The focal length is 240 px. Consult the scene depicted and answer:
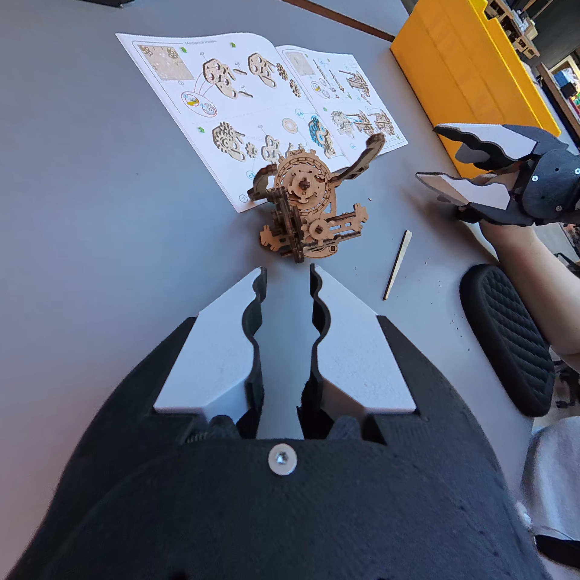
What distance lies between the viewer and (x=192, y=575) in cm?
3.7

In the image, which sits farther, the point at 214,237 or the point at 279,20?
the point at 279,20

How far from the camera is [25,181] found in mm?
115

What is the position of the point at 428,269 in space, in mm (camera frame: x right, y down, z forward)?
(156, -23, 275)

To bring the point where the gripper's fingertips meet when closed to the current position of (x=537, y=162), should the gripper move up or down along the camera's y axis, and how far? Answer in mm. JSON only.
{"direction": "up", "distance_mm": 123}

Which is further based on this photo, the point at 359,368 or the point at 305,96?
the point at 305,96

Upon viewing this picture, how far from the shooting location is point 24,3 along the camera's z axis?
0.137 meters

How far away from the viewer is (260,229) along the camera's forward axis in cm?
17.5

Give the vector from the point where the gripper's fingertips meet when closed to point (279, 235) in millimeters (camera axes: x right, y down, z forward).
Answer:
(-7, -23, 15)

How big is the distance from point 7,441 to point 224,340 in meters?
0.091

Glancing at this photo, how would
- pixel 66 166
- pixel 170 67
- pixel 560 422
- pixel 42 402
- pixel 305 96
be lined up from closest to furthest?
pixel 42 402
pixel 66 166
pixel 170 67
pixel 305 96
pixel 560 422

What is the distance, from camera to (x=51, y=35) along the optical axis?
5.52 inches

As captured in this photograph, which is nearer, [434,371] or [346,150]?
[434,371]

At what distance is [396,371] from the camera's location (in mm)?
73

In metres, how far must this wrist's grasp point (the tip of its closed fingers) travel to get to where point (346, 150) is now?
0.177

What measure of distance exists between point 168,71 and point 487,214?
332 millimetres

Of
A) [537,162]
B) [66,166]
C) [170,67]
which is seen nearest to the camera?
[66,166]

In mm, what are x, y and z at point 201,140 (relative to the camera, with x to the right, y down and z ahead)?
(-62, -105, 171)

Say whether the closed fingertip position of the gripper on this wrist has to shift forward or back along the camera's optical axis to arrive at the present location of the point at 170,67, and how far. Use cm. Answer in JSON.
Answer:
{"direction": "forward", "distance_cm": 2.2}

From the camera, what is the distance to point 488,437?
0.240m

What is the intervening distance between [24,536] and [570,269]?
14.565ft

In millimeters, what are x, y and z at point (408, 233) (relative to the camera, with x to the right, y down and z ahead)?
(132, -63, 270)

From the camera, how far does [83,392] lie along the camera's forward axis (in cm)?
10.4

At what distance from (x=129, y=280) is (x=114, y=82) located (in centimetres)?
13.0

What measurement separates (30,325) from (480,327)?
0.374 meters

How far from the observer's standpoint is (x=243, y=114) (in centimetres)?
19.7

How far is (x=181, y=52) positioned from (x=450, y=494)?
0.921 feet
